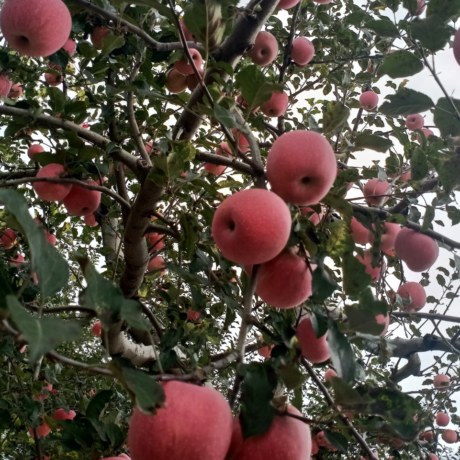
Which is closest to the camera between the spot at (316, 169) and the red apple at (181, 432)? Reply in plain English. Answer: Looking at the spot at (316, 169) and the red apple at (181, 432), the camera sits closer to the red apple at (181, 432).
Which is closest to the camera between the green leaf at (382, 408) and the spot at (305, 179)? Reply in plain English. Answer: Looking at the green leaf at (382, 408) and the spot at (305, 179), the camera sits closer to the green leaf at (382, 408).
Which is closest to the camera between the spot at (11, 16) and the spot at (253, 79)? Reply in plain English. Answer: Looking at the spot at (11, 16) and the spot at (253, 79), the camera sits closer to the spot at (253, 79).
